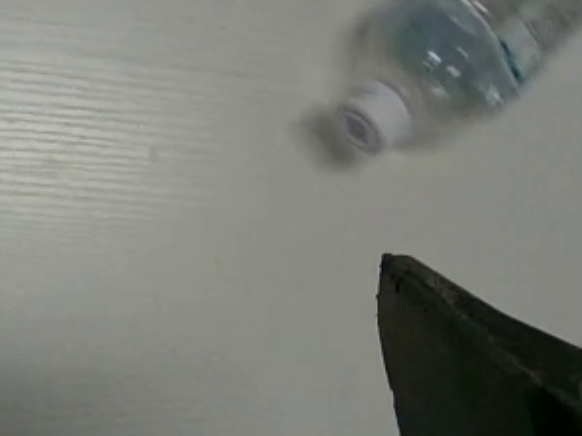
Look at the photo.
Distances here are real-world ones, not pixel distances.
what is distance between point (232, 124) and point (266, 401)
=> 12.4 cm
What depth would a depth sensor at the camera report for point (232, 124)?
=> 34.6 cm
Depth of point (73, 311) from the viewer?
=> 31.1 cm
